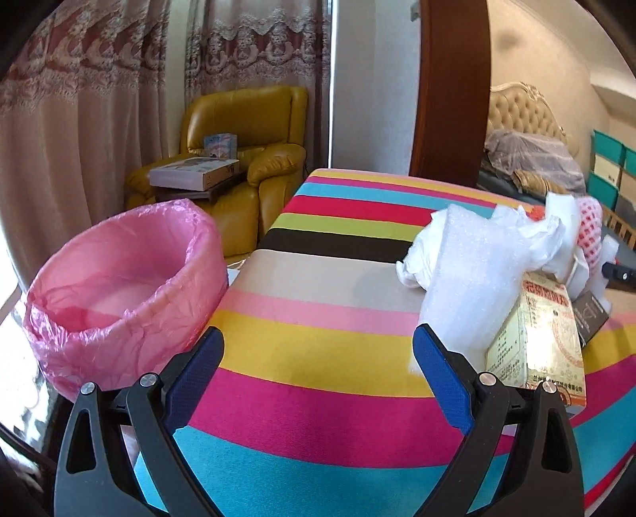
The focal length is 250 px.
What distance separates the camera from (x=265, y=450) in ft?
0.300

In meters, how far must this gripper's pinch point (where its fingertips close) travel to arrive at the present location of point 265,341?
0.042

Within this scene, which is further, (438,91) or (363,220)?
(438,91)

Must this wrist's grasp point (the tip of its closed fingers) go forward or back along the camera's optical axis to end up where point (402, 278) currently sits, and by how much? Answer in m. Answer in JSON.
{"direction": "forward", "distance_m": 0.043}

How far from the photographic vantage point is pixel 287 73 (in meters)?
1.297

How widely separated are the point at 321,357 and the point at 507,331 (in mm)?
112

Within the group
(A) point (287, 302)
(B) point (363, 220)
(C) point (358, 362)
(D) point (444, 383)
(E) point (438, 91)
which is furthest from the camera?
(E) point (438, 91)

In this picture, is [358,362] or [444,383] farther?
[358,362]

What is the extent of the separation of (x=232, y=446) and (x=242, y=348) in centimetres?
6.4

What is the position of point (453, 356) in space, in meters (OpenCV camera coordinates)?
(0.052, 0.036, 0.081)

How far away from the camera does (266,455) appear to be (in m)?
0.089

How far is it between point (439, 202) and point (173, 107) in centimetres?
166.2

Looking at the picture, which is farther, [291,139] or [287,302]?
[291,139]

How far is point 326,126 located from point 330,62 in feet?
1.539

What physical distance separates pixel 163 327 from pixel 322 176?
0.391 metres

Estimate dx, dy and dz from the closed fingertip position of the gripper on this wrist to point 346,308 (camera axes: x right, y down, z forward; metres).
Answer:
(0.019, -0.002, 0.043)

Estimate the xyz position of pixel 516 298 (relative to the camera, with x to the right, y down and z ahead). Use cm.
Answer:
(11.1, 2.0, 10.4)

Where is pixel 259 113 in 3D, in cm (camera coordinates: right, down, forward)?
(-35.7, -88.1, 121.8)

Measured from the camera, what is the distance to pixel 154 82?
2.781ft

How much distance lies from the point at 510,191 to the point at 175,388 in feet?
5.417

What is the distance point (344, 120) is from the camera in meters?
1.348

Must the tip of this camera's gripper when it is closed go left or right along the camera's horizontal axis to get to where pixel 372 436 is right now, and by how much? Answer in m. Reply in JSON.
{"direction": "right", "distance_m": 0.027}

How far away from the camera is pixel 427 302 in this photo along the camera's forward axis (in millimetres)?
130

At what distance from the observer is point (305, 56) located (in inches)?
47.56

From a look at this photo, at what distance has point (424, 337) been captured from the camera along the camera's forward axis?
9.8 cm

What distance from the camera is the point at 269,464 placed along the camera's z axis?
0.279 ft

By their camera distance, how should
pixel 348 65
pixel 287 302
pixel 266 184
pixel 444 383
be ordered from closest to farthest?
pixel 444 383 < pixel 287 302 < pixel 266 184 < pixel 348 65
